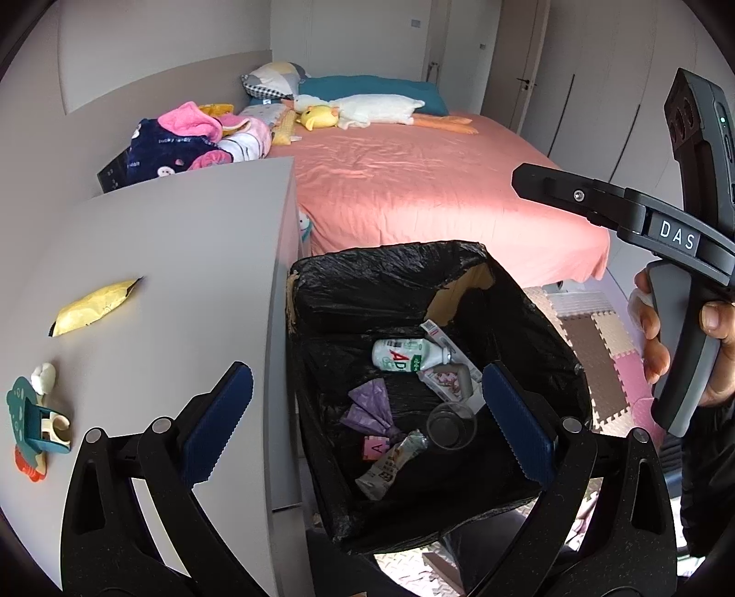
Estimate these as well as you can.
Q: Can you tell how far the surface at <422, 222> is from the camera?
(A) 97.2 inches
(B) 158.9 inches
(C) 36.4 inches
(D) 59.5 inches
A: (C)
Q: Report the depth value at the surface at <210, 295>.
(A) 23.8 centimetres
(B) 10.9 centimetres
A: (A)
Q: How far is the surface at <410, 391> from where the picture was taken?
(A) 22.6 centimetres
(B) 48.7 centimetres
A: (B)
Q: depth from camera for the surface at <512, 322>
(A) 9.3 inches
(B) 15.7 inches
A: (B)
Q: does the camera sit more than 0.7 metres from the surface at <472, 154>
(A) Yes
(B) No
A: (A)
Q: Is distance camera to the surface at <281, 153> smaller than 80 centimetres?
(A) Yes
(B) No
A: (B)
